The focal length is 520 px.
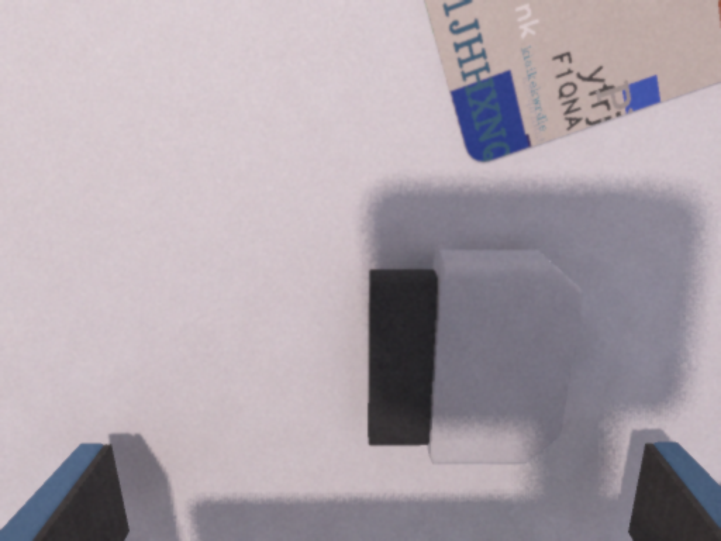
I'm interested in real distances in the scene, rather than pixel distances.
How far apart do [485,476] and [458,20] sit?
8.7cm

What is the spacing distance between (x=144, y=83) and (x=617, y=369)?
3.86 inches

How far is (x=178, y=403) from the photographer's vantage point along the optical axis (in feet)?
0.337

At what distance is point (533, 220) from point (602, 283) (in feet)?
0.059

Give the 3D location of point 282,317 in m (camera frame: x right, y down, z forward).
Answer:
(-0.014, 0.009, 0.096)

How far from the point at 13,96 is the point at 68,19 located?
0.051 ft

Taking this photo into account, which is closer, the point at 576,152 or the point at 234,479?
the point at 576,152

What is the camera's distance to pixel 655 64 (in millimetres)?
81

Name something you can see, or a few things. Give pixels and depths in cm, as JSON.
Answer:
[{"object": "plug", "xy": [472, 355], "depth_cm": 8.8}]

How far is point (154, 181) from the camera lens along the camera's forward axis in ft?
0.287

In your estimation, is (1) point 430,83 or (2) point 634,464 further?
(2) point 634,464

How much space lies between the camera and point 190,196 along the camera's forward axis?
0.290 ft

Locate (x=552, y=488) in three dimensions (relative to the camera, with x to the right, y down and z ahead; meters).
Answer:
(0.041, 0.046, 0.110)

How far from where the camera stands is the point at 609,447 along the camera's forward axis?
10.7 cm

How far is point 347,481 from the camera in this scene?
0.359 feet

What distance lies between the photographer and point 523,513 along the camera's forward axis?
0.113m

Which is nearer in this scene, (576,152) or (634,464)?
(576,152)

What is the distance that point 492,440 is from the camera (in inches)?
3.71
